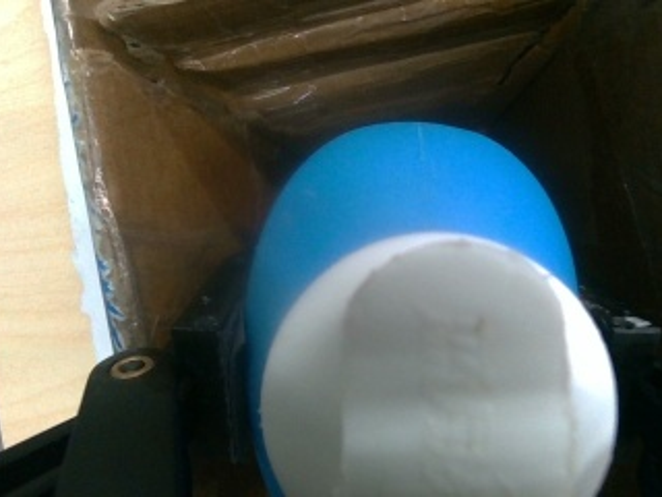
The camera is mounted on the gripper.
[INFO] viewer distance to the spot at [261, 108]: 13.4 centimeters
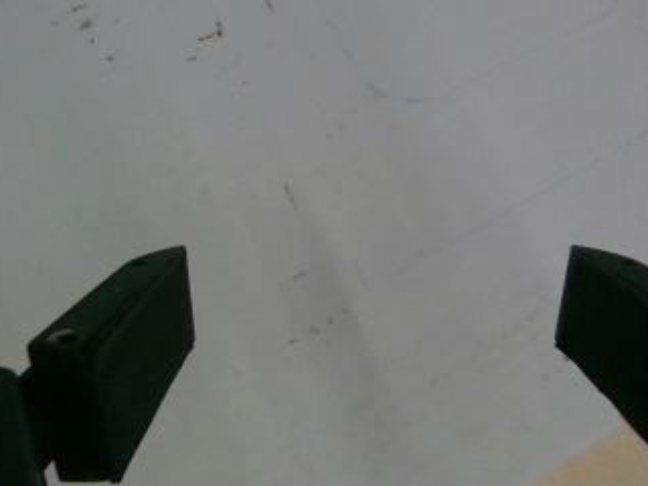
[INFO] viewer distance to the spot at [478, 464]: 21.1 centimeters
